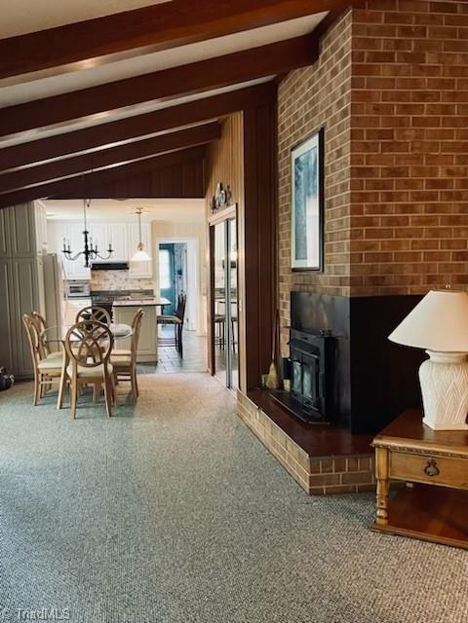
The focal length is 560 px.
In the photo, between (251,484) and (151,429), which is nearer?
(251,484)

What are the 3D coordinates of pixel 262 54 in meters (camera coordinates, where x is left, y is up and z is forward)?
(-0.21, 1.85, 4.00)

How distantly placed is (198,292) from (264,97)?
22.3 ft

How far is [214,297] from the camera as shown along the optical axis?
712cm

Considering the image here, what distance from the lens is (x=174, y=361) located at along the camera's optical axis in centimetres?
848

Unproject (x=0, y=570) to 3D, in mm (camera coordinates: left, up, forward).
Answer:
(1070, -1191, 2545)

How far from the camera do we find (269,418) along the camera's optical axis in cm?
414

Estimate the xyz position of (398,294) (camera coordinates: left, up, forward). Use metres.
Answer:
(-1.06, 0.11, 3.57)

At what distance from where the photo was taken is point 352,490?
3.35 metres

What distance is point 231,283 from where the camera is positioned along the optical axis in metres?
6.19

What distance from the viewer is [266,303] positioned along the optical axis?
5309mm

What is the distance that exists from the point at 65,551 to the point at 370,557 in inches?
57.5

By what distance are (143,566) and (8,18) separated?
8.56 ft

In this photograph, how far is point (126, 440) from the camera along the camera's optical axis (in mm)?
4500

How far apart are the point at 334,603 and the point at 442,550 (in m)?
0.71

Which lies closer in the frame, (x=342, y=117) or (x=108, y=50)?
(x=108, y=50)

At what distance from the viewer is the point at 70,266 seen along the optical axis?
447 inches

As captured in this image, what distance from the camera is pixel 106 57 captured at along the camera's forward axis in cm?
294

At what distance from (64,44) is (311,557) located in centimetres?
281

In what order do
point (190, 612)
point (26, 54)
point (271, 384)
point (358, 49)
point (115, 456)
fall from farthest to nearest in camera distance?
1. point (271, 384)
2. point (115, 456)
3. point (358, 49)
4. point (26, 54)
5. point (190, 612)

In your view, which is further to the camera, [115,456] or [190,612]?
[115,456]

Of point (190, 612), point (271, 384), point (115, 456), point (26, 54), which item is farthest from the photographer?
point (271, 384)

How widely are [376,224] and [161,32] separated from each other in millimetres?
1701
